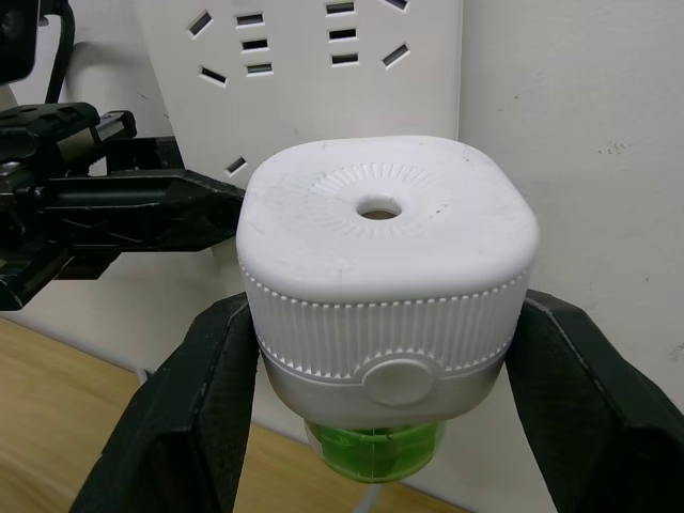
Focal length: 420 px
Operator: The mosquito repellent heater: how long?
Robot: 4 inches.
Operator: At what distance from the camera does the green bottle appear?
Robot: 4 inches.
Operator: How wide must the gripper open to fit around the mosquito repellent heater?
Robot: 2 inches.
